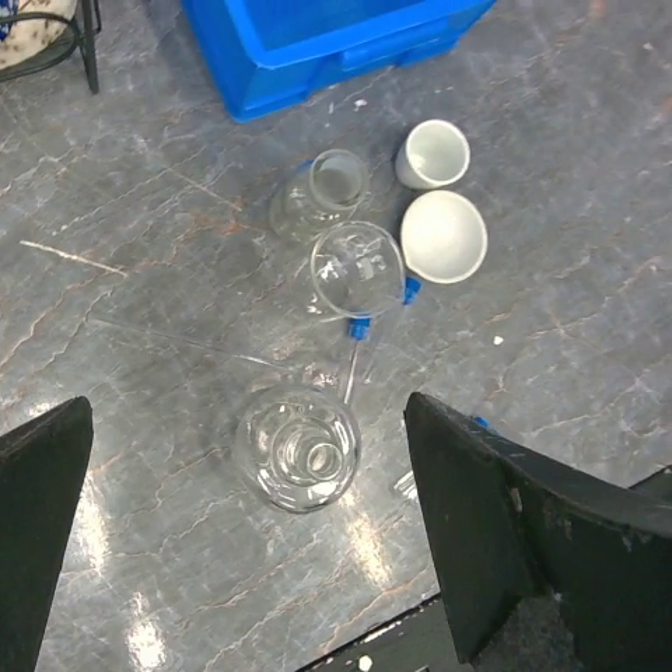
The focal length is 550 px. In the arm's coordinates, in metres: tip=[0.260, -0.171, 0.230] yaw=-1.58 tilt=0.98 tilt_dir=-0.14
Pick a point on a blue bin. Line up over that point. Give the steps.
Blue bin: at (272, 52)
Where the gripper would land: (188, 395)
Gap right in the image ≈ 0.038 m
Gap up in the image ≈ 0.187 m
Image right, in the arm's axes = (cos(yaw), sin(yaw)) = (cos(-1.58), sin(-1.58)) = (-0.009, -1.000)
Image up, in the arm's axes = (-sin(yaw), cos(yaw)) = (1.000, -0.009)
Move = gap right × image right + gap up × image up = 0.038 × (-0.009, -1.000) + 0.187 × (1.000, -0.009) = (0.187, -0.040) m
New position = tip + move = (0.260, -0.171) + (0.187, -0.040) = (0.447, -0.211) m
Distance to move = √(0.187² + (-0.040)²) = 0.191 m
Lined up already (within 0.02 m)? 0.191 ≥ 0.02, so no
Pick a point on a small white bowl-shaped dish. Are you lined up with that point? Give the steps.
Small white bowl-shaped dish: at (444, 227)
Where the gripper would land: (188, 395)
Gap right in the image ≈ 0.179 m
Gap up in the image ≈ 0.118 m
Image right, in the arm's axes = (cos(yaw), sin(yaw)) = (cos(-1.58), sin(-1.58)) = (-0.009, -1.000)
Image up, in the arm's axes = (-sin(yaw), cos(yaw)) = (1.000, -0.009)
Move = gap right × image right + gap up × image up = 0.179 × (-0.009, -1.000) + 0.118 × (1.000, -0.009) = (0.116, -0.180) m
New position = tip + move = (0.260, -0.171) + (0.116, -0.180) = (0.376, -0.351) m
Distance to move = √(0.116² + (-0.180)²) = 0.214 m
Lined up (within 0.02 m)? 0.214 ≥ 0.02, so no
